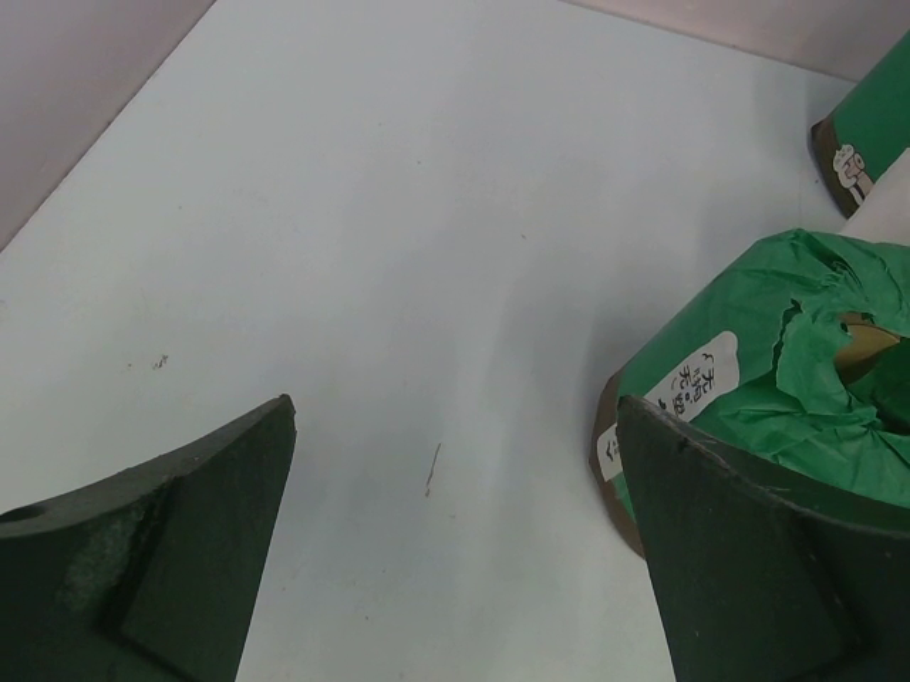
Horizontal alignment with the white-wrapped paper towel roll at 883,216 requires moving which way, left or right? right
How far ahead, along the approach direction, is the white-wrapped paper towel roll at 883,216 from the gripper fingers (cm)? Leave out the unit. 11.7
